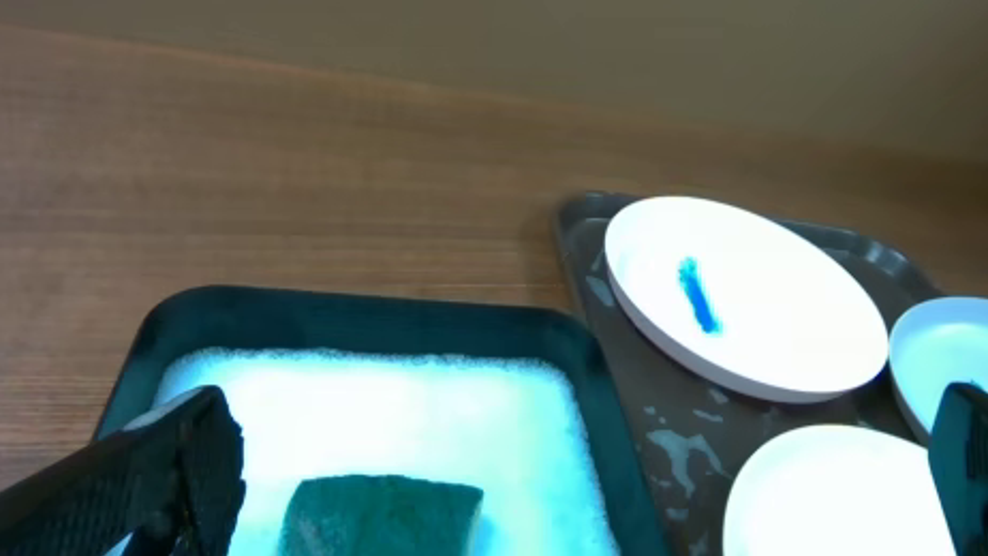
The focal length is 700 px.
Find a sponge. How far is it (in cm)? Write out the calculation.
Position in the image: (383, 514)
Opposite edges: (285, 517), (473, 517)
Size in the image = 473 - 285 = 188 px
Real size ~ 6.1 cm
Distance from the camera = focal length * real size / size in the image = 700 * 6.1 / 188 = 22.7 cm
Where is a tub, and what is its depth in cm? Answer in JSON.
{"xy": [364, 379], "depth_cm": 30.6}
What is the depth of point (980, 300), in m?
0.491
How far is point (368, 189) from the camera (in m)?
0.446
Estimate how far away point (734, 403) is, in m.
0.368
